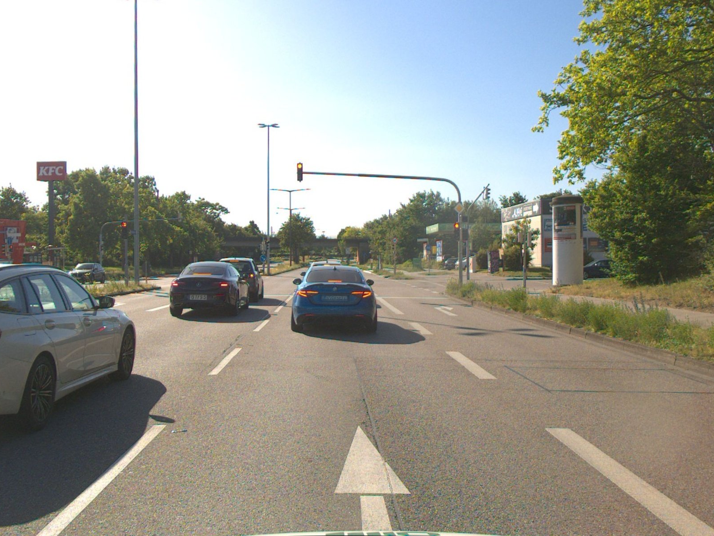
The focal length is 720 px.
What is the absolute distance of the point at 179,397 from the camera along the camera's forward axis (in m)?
8.04

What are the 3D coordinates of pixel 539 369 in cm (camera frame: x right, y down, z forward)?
(272, 144, 1079)

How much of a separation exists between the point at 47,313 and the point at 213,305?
12197 millimetres

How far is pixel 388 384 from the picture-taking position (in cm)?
905

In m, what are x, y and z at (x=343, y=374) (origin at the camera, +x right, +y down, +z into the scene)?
(-0.18, 1.40, 9.88)

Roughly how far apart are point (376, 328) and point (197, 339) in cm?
405

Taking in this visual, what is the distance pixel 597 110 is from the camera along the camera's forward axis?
71.2 feet

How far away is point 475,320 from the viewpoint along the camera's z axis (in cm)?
1956

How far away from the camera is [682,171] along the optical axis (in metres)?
23.7

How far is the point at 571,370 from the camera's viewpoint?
10.7 metres

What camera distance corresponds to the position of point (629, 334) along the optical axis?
14003mm

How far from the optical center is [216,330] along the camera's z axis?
15.9m

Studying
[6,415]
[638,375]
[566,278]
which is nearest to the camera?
[6,415]

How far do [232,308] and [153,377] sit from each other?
10.1 m

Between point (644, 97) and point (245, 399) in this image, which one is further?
point (644, 97)

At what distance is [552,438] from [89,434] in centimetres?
411

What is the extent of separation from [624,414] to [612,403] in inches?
21.6

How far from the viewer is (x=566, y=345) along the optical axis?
1410cm

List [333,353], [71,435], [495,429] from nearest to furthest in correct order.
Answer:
1. [71,435]
2. [495,429]
3. [333,353]

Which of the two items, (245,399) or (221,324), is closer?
(245,399)

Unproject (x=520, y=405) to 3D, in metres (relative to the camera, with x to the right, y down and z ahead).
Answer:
(1.82, 1.46, 8.08)

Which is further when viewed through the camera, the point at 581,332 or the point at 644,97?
the point at 644,97

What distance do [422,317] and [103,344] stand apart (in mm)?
12972
